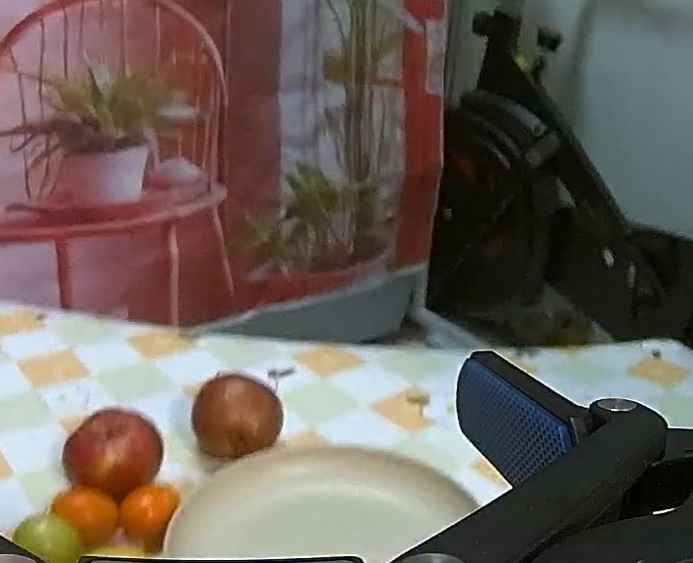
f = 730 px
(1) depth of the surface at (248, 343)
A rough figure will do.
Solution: approx. 69 centimeters
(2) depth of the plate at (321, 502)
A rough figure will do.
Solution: approx. 48 centimeters
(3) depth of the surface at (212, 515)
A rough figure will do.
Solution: approx. 45 centimeters
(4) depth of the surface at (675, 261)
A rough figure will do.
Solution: approx. 121 centimeters
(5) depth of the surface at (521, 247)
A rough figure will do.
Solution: approx. 150 centimeters
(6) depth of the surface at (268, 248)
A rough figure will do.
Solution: approx. 132 centimeters
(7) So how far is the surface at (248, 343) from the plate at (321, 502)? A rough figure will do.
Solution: approx. 24 centimeters
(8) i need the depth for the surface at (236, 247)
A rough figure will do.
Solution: approx. 127 centimeters
